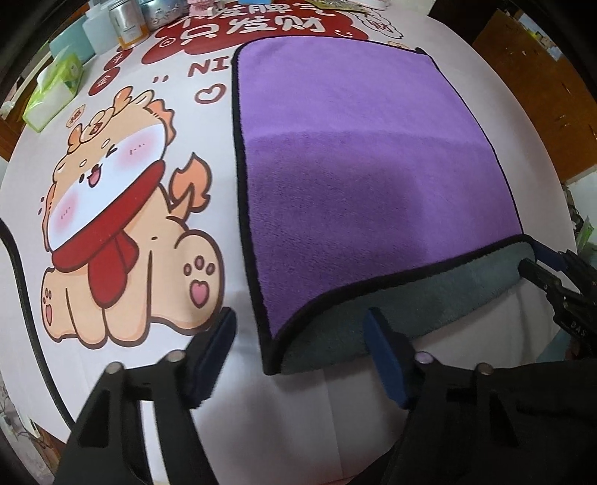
Q1. Which is closer to where the photo was taken from, point 416,425 or point 128,266?
A1. That's point 416,425.

Q2. Give me the depth of point 355,177. Report lengths in cm.
A2. It's roughly 15.1 centimetres from the lens.

Q3. Checking: how far is point 232,76 from my camera right now? Report lengths in cm.
A3. I'd say 16.6 centimetres.

Q4. depth from camera for point 450,207
Report lengths in cm.
A4. It's roughly 15.6 centimetres from the lens.

